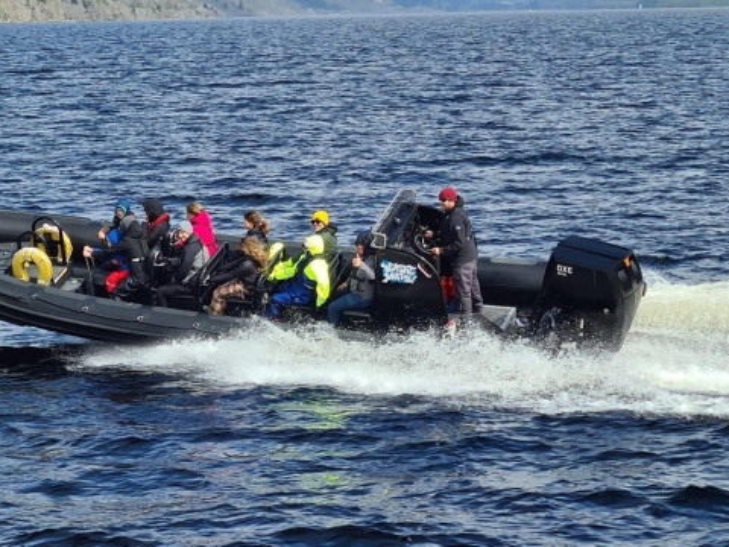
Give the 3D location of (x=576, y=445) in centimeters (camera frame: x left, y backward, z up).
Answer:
(-240, -1514, -195)

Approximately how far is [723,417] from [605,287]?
210 cm

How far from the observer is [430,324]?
1738 centimetres

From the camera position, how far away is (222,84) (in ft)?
236

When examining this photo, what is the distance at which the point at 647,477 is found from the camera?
46.9ft

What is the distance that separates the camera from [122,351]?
61.9 ft

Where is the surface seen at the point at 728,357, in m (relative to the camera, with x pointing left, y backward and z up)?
(-4.51, -16.62, -1.04)

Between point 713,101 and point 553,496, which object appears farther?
point 713,101

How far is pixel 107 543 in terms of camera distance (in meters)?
13.2

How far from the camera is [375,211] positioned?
103 feet

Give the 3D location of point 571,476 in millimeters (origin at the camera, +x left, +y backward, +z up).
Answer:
(-2237, -14437, -2188)

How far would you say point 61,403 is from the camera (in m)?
17.4

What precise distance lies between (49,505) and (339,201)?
1961cm

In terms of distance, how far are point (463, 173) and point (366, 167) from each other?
9.77 ft

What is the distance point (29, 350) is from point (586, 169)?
20767 mm

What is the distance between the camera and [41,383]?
1839 cm

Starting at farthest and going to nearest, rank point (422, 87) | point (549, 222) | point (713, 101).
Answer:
point (422, 87), point (713, 101), point (549, 222)

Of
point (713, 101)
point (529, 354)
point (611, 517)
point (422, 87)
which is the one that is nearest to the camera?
point (611, 517)

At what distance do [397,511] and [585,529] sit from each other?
6.29 feet

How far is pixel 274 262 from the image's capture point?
18588 mm

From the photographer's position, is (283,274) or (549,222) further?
(549,222)

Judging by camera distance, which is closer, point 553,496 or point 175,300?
point 553,496

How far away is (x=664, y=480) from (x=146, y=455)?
582cm
